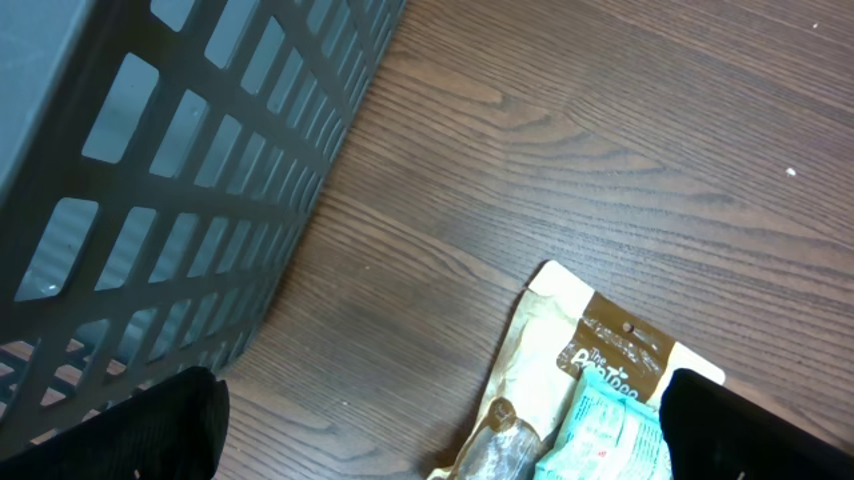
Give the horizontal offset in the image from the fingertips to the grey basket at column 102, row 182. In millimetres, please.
It's 85 millimetres left.

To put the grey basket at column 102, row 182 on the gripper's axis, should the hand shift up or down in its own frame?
Move up.

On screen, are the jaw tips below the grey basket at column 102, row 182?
Yes.

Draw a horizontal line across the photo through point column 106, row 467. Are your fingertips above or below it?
The fingertips appear above point column 106, row 467 in the photo.

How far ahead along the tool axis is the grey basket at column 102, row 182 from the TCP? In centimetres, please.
It's 3.7 centimetres.

